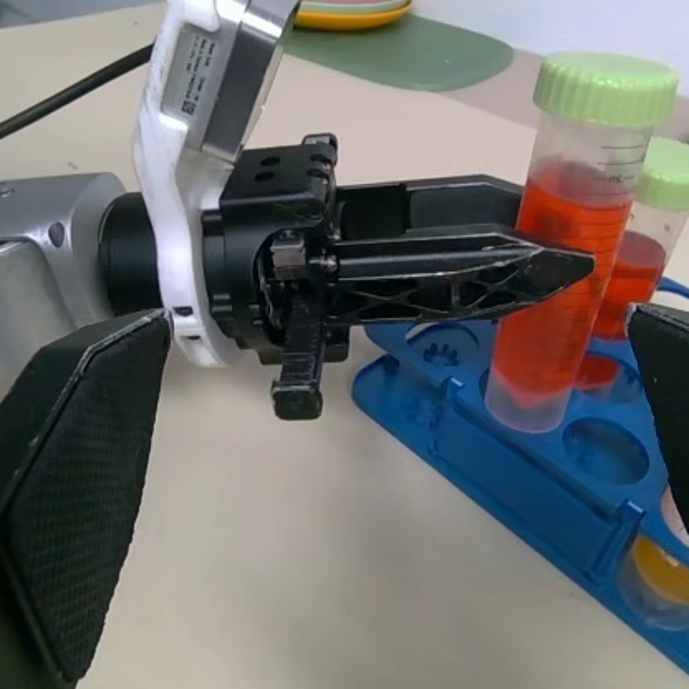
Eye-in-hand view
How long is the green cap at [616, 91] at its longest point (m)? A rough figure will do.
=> 0.03
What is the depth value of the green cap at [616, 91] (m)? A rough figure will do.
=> 0.15
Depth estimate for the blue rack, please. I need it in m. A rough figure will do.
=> 0.20
